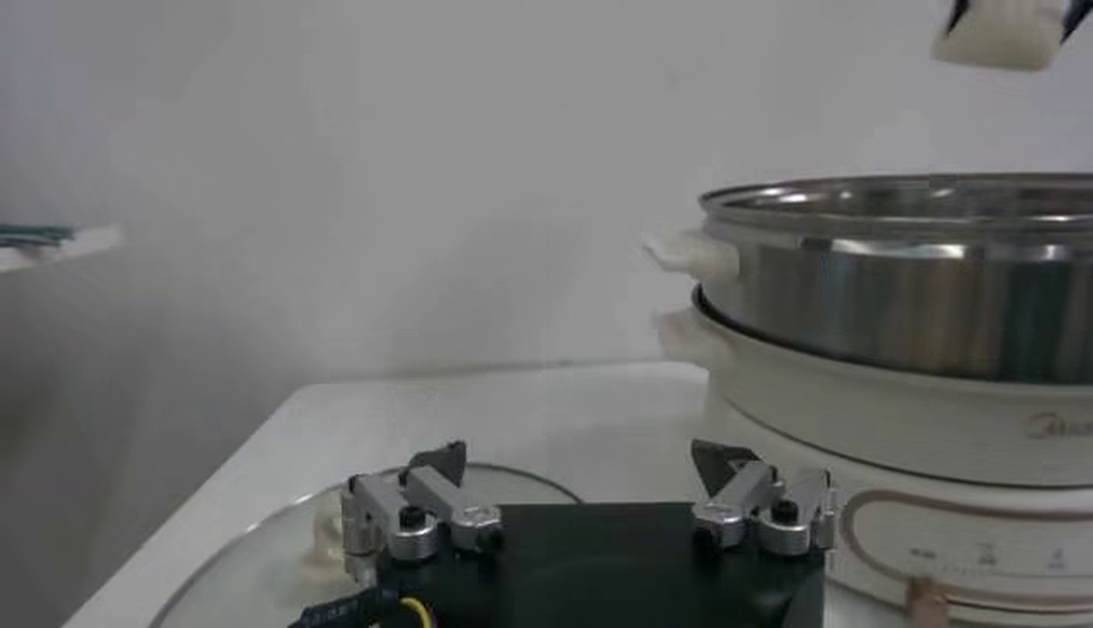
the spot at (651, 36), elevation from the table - 0.36m
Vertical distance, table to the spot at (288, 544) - 0.00m
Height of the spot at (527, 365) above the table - 0.00m
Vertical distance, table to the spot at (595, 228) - 0.16m
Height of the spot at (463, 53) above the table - 0.36m
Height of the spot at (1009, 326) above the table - 0.18m
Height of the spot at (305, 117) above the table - 0.30m
